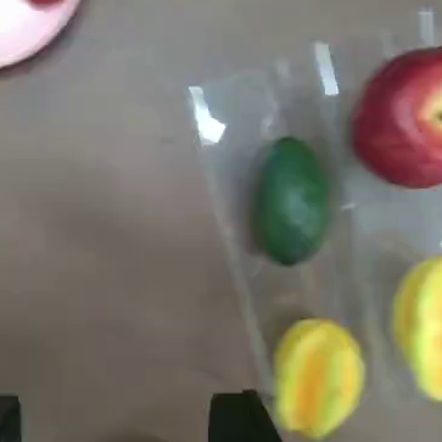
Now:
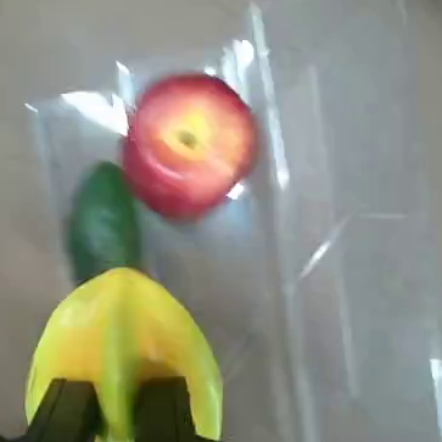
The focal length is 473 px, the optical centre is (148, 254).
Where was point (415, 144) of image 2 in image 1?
out of view
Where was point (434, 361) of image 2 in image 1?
out of view
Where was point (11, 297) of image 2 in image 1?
[172, 279]
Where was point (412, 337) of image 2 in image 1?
out of view
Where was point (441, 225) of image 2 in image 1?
out of view
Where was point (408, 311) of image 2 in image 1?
out of view
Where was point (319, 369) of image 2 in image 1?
out of view
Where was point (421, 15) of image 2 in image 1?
out of view
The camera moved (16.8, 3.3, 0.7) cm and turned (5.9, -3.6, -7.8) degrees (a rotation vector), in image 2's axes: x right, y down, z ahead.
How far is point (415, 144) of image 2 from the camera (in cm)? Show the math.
Same point in image 1: out of view, so can't triangulate
Estimated depth ≈ 38.2 cm
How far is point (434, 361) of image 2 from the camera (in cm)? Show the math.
Same point in image 1: out of view, so can't triangulate
Estimated depth ≈ 40.2 cm
